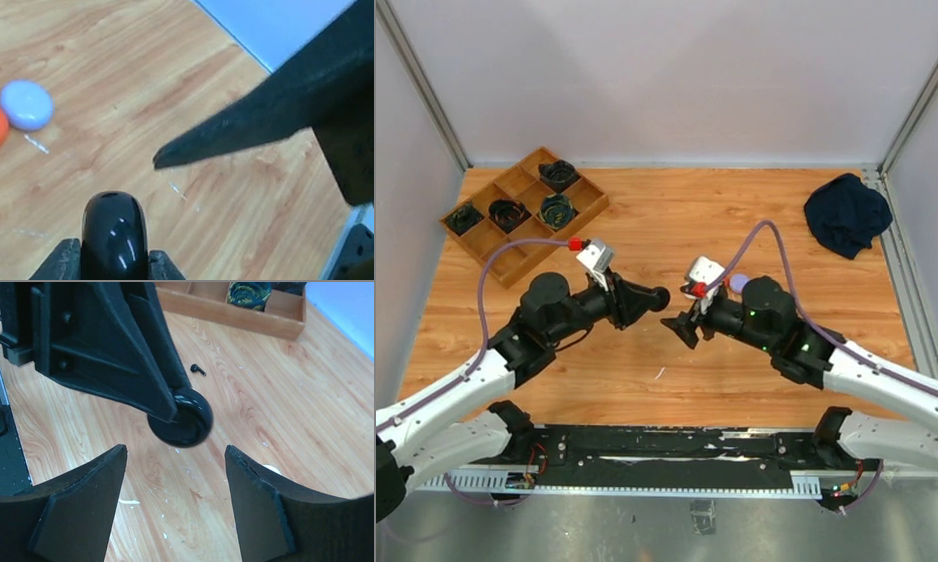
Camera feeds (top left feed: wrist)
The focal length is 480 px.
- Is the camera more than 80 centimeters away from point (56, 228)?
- No.
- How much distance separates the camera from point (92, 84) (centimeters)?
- 50.3 centimeters.
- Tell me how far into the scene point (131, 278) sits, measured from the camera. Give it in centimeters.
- 13.3 centimeters.
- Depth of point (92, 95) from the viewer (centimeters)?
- 49.3 centimeters.
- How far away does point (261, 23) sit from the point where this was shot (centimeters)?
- 77.7 centimeters.
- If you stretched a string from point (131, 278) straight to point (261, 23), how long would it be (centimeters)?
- 69.1 centimeters.
